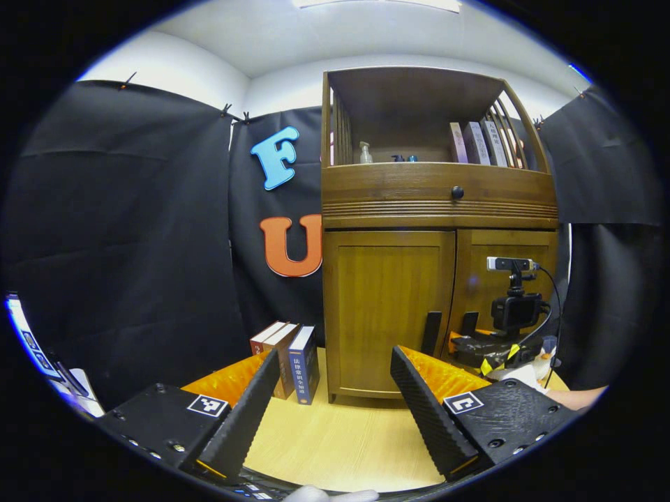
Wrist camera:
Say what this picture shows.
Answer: A fisheye view past two gripper jaws shows a brown wooden cabinet, some upright books and two colourful letters on a black backdrop.
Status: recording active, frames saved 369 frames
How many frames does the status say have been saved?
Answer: The status says 369 frames have been saved.
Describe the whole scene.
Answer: A brown cabinet with an open top shelf, a drawer and doors stands in front of black cloth hung around the space. Books stand on the shelf and beside the cabinet, and a blue F and an orange-red U hang on the cloth to the left. Black and orange gripper jaws with square markers reach in from below, and a small camera on a mount is at the right.
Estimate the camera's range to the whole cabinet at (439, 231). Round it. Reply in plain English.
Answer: It's roughly 42 cm from the lens.
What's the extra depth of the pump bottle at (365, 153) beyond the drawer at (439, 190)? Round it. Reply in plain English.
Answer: The pump bottle at (365, 153) is farther by 34 cm.
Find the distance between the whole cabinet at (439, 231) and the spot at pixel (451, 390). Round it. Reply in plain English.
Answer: Best guess: 39 cm.
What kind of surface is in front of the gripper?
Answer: It is a light, wood-coloured tabletop.
